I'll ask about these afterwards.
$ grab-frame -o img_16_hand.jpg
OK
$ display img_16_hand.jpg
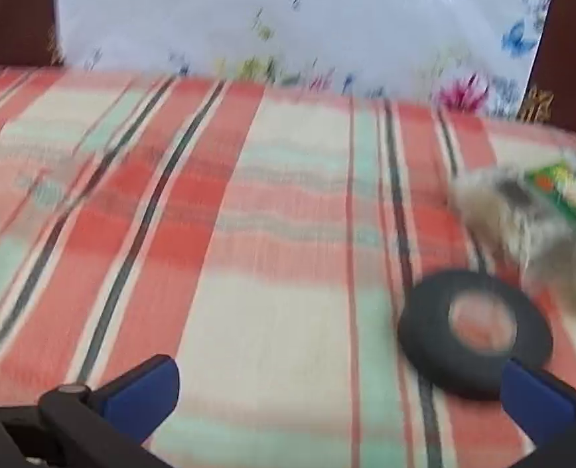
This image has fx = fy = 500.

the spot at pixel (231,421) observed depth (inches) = 7
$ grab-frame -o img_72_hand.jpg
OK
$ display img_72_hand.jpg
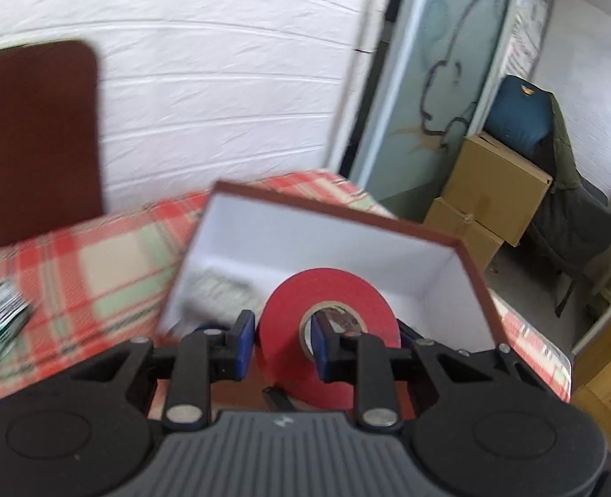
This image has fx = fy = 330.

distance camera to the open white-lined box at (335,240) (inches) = 13
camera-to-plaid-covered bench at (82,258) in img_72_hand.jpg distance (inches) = 12
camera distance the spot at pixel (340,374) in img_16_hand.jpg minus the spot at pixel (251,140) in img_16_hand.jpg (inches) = -5
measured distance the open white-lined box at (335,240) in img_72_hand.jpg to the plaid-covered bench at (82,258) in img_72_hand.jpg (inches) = 11
